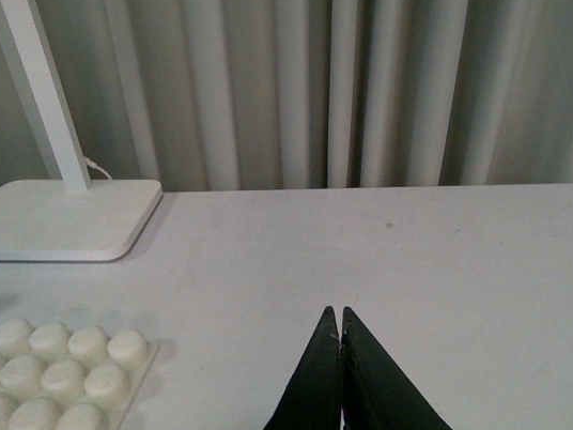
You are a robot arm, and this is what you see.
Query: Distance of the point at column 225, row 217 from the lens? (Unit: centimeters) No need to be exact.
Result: approx. 50 cm
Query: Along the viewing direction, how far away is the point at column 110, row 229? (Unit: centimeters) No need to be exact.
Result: approx. 45 cm
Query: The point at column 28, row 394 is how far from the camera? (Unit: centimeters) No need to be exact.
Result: approx. 28 cm
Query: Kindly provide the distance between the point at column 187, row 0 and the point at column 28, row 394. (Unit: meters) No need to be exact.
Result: approx. 0.43 m
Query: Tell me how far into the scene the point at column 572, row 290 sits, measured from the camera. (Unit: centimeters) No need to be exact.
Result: approx. 38 cm
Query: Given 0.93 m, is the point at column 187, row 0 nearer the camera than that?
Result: yes
